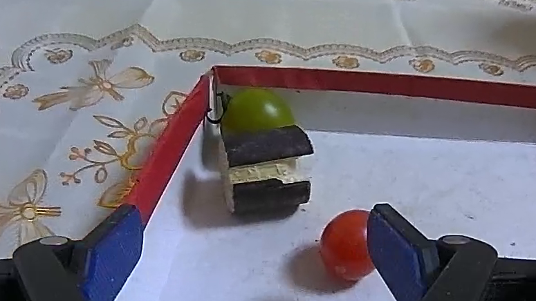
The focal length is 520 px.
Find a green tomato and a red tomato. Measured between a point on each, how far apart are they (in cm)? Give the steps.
Green tomato: pixel (254, 108), depth: about 23.9 cm
Red tomato: pixel (343, 246), depth: about 18.3 cm
Difference across the image: about 5.9 cm
Depth difference = 23.9 - 18.3 = 5.6 cm
Total distance = sqrt(difference across the image^2 + depth difference^2) = sqrt(5.9^2 + 5.6^2) = 8.1 cm
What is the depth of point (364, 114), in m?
0.268
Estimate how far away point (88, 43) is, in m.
0.379
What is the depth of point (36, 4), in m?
0.448
